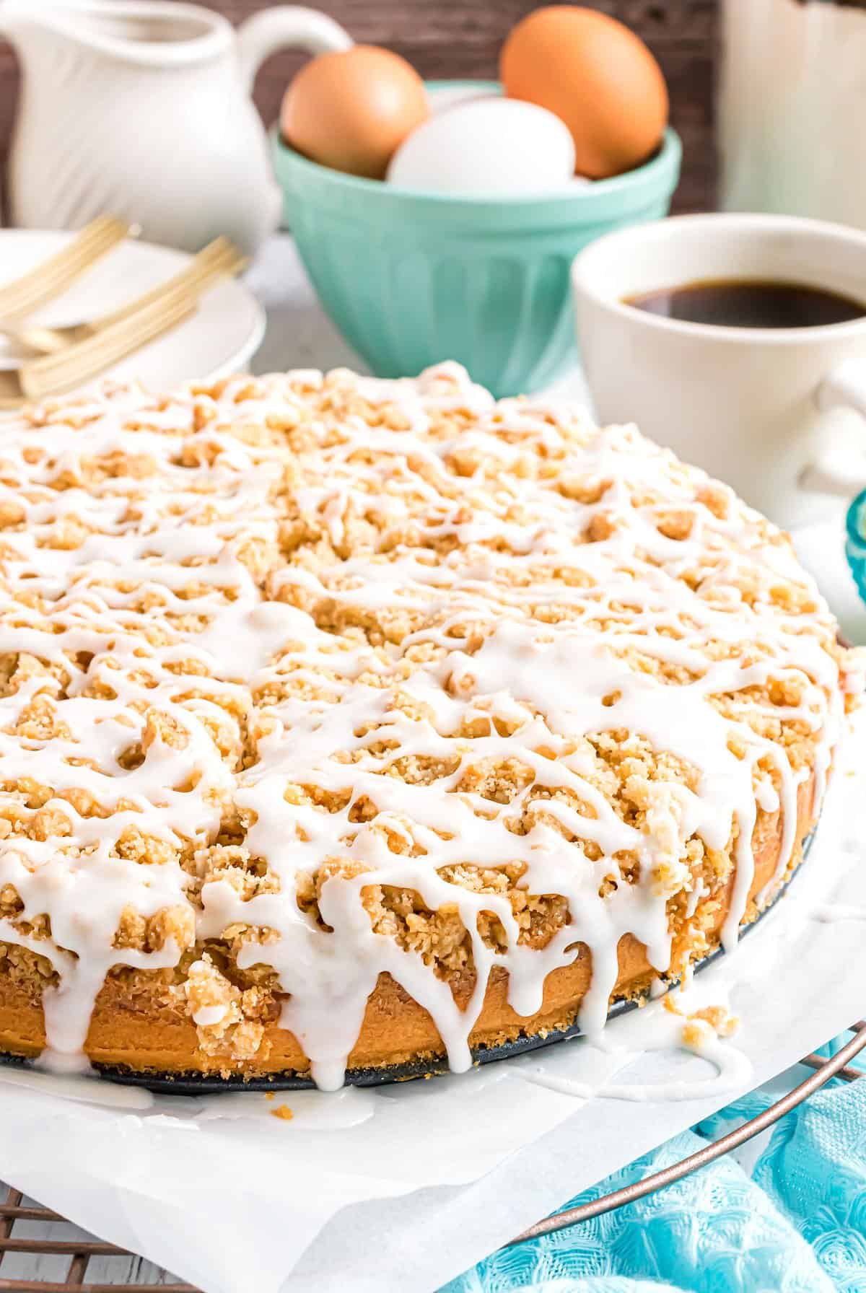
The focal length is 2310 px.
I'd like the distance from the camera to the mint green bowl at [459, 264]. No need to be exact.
66 cm.

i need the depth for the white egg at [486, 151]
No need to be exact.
66 cm.

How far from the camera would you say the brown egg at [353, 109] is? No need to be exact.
67 cm.

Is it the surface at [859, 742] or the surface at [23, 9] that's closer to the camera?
The surface at [859, 742].

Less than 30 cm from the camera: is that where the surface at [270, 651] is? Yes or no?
No.

